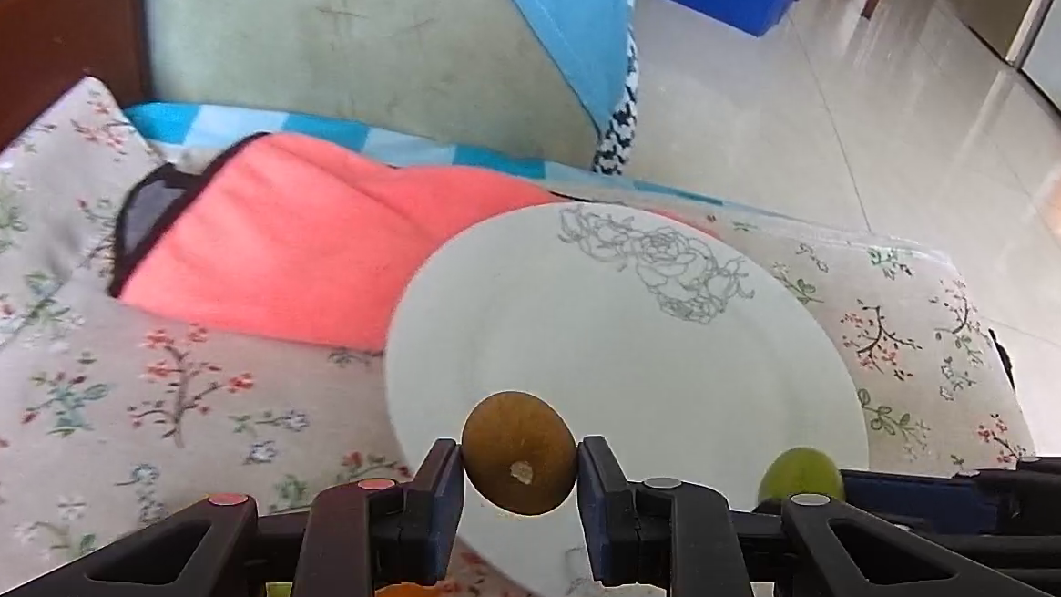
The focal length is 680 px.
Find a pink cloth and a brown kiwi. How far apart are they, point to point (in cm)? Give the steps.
Pink cloth: at (304, 242), depth ≈ 28.2 cm
Brown kiwi: at (516, 440), depth ≈ 13.9 cm
Difference across the image ≈ 10.7 cm
Depth difference = 28.2 − 13.9 = 14.3 cm
Straight-line distance = √(difference across the image² + depth difference²) = √(10.7² + 14.3²) = 17.9 cm
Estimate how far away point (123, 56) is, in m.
0.368
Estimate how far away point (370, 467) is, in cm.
23.8
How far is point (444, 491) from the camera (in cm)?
11.5
